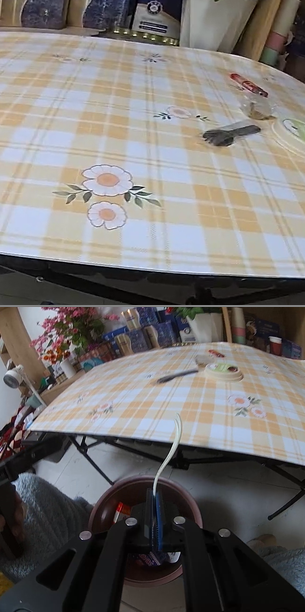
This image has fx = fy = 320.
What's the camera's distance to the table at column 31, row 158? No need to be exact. 25 centimeters
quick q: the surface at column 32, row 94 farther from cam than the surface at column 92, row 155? Yes
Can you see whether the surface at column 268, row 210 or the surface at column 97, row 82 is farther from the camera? The surface at column 97, row 82
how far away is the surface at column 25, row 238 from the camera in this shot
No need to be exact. 18 centimeters
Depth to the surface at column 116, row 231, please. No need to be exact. 20 centimeters
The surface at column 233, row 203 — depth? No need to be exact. 25 centimeters
